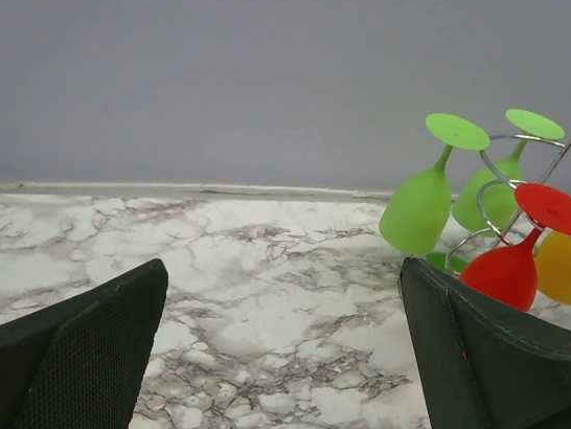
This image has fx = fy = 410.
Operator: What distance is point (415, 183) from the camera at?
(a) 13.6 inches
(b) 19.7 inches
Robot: (b) 19.7 inches
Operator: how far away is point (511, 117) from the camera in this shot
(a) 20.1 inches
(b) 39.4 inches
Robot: (a) 20.1 inches
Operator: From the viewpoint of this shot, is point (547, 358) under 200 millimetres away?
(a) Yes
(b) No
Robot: (a) Yes
